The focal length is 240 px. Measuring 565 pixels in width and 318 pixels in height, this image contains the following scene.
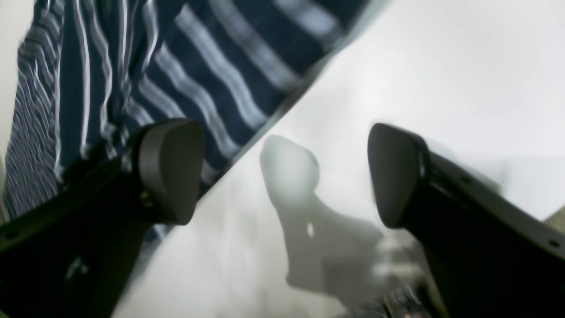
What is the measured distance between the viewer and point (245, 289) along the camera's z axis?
7.07 inches

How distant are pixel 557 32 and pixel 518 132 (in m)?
0.039

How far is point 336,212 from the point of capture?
0.139m

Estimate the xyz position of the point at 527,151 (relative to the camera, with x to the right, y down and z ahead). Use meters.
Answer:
(0.101, -0.003, 0.098)

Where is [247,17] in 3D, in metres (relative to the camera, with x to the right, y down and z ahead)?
(-0.021, -0.085, 0.145)

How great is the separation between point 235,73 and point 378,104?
0.292 feet

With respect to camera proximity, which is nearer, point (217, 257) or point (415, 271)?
point (415, 271)

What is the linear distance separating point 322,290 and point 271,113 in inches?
4.48

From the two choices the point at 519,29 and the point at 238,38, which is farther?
the point at 238,38

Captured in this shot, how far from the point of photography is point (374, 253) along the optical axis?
131 mm

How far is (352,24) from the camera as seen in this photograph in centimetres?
12.5

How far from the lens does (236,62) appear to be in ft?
0.500

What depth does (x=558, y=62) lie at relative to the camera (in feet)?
0.299

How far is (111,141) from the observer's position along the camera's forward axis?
238 mm

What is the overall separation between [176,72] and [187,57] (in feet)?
0.053

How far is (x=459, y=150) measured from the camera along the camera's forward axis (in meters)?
0.110

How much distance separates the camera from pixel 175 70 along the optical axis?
0.181m

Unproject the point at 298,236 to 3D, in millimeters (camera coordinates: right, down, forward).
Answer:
(10, 49, 153)

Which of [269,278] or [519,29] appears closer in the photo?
[519,29]

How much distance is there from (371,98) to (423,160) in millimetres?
66

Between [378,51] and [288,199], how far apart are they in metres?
0.097
